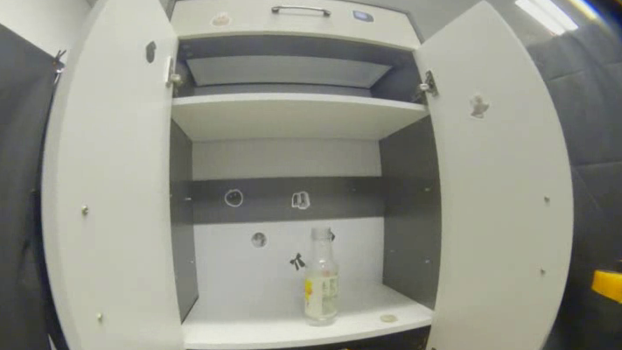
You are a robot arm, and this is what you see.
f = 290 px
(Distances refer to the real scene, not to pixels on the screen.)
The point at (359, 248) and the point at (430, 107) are 44 centimeters apart.
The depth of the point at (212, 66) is 59 centimeters.
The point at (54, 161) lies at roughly 13 centimeters from the camera.
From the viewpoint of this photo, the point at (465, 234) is 41 centimeters away.
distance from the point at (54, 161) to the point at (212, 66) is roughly 55 centimeters
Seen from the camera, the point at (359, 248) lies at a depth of 72 centimeters.
